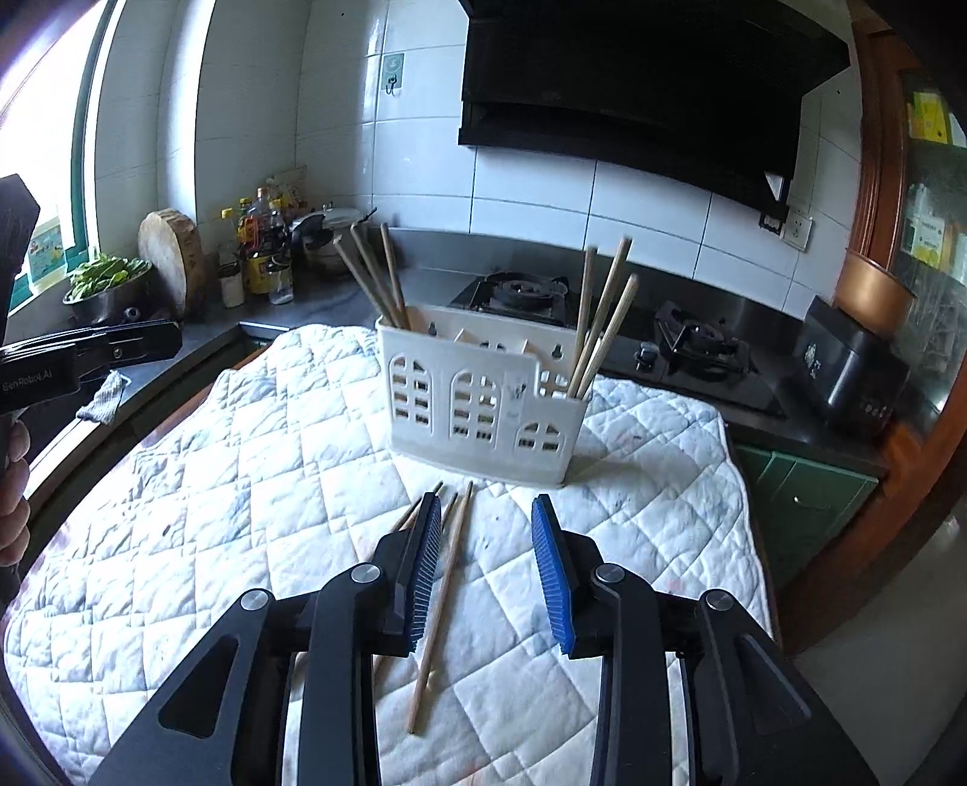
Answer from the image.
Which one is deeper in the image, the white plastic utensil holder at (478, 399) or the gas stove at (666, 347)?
The gas stove.
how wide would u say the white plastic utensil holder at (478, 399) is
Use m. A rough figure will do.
Approximately 0.18 m.
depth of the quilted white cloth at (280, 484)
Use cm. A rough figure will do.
Approximately 33 cm.
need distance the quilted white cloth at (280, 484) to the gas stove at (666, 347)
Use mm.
Approximately 760 mm.
